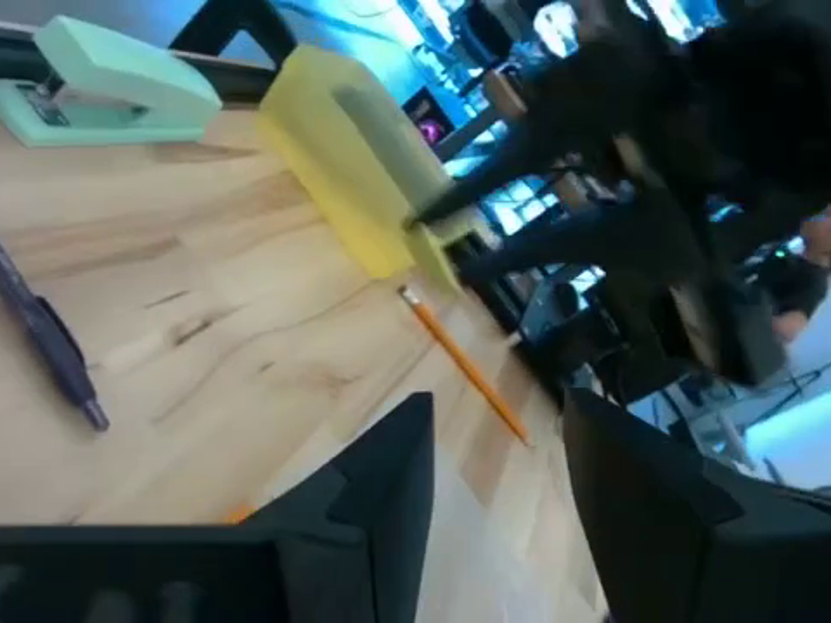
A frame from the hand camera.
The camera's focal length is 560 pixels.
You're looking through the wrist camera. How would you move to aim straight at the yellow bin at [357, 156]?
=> left 78 millimeters; up 25 millimeters
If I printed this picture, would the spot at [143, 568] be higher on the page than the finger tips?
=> no
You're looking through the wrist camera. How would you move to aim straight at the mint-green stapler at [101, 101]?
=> left 186 millimeters; up 62 millimeters
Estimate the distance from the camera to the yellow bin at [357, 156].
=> 424 millimeters
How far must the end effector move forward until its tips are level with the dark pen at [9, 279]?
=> 107 millimeters
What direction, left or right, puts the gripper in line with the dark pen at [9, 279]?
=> left
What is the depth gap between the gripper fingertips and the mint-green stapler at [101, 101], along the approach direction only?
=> 205 millimeters
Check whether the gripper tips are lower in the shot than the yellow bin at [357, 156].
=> yes
